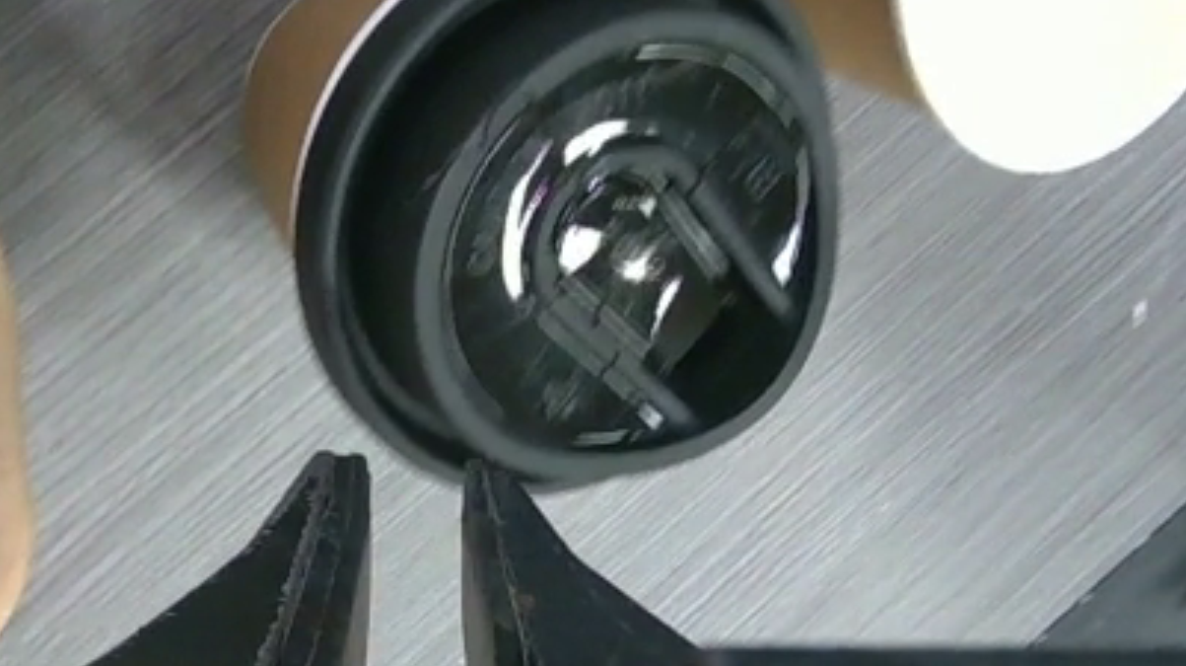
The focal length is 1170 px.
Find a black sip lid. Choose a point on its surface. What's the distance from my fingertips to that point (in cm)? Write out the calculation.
Where the fingertips would meet: pixel (411, 477), depth ~ 14.9 cm
Black sip lid: pixel (569, 193), depth ~ 15.6 cm
Ahead = object depth - fingertip depth = 15.6 - 14.9 = 0.7 cm
Right of the fingertips ~ 2.1 cm
Down from the fingertips ~ -3.7 cm
Total distance = sqrt(ahead**2 + right**2 + down**2) = sqrt(0.7**2 + 2.1**2 + (-3.7)**2) = 4.3 cm
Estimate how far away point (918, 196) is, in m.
0.326
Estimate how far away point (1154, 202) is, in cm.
36.7
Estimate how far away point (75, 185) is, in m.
0.237
